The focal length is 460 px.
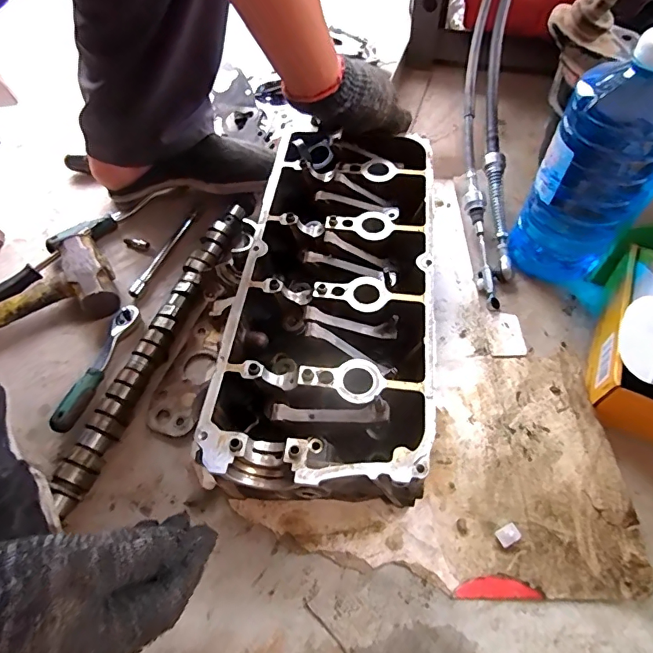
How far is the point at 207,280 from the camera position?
52.7 cm

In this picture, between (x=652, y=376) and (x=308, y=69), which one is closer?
(x=652, y=376)

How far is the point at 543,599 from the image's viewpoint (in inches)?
14.45

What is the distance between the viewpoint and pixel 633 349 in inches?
13.51

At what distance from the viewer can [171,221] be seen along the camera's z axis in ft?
2.04

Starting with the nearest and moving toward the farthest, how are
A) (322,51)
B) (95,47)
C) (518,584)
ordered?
(518,584), (322,51), (95,47)

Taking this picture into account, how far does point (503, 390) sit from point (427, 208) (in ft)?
0.66

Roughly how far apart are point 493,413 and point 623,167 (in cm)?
25.5

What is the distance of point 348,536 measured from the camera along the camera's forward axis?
1.304ft

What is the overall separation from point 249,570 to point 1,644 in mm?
201

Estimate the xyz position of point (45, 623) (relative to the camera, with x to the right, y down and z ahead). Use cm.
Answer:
(-13.6, 14.4, 22.0)

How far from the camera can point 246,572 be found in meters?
0.38

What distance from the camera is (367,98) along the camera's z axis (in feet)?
1.52

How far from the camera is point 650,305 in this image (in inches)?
13.59

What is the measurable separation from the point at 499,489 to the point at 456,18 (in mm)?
872

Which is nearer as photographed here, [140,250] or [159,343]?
[159,343]

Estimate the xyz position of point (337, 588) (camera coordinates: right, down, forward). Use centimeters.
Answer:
(0.9, 21.7, 37.7)

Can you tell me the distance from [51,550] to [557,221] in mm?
520

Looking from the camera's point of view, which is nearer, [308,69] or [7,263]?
[308,69]

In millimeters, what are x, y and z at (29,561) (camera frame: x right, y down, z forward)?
(-150, 119, 230)

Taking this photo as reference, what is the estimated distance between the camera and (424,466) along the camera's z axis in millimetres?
311

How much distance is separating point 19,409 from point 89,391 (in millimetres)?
77

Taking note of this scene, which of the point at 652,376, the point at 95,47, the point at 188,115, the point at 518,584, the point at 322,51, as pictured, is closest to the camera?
the point at 652,376
